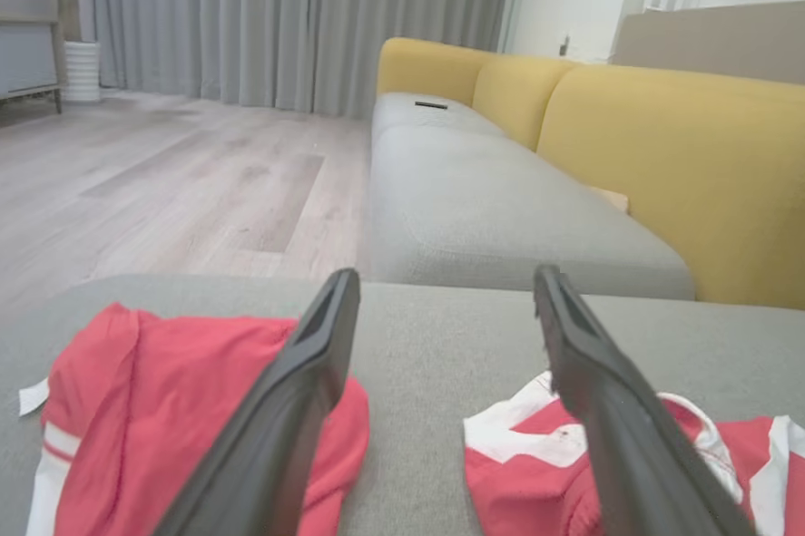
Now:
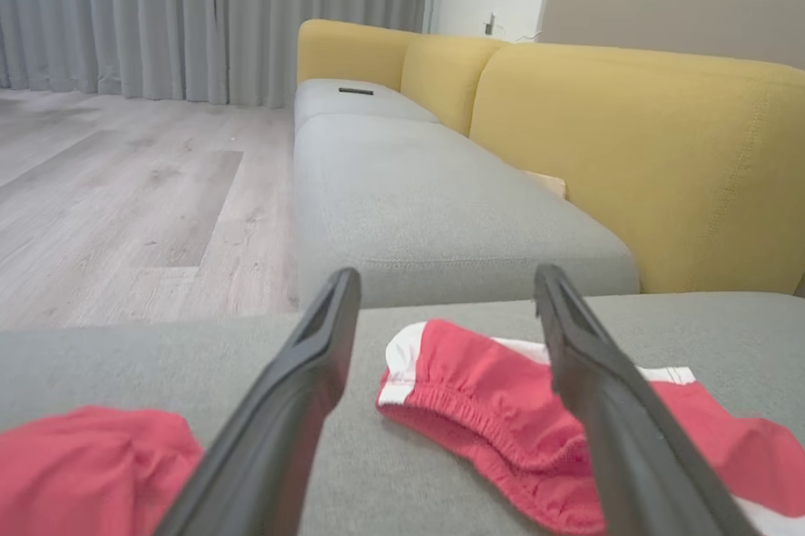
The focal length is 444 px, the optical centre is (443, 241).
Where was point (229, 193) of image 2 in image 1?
[310, 192]
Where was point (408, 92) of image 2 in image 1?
[480, 108]
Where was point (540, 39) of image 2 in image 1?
[613, 61]
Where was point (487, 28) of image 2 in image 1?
[562, 49]
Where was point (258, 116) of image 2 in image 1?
[338, 125]
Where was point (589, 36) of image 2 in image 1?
[663, 60]
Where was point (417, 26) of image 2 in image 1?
[492, 46]
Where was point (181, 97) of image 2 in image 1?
[271, 104]
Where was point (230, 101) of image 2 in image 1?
[314, 110]
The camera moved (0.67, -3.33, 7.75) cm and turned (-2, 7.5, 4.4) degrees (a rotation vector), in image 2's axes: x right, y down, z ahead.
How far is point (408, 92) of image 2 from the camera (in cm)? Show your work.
Match in image 1: (480, 108)
Lens distortion: small
Corrected for the turn = (480, 108) rotated by (2, -7.5, -4.4) degrees = (411, 91)
Disparity in x = 411 - 408 = 3 px, too small to triangulate
Depth ~ 254.2 cm
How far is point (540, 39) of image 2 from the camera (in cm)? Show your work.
Match in image 1: (613, 61)
Lens distortion: small
Corrected for the turn = (613, 61) rotated by (2, -7.5, -4.4) degrees = (537, 40)
Disparity in x = 537 - 540 = -3 px, too small to triangulate
Depth ~ 185.4 cm
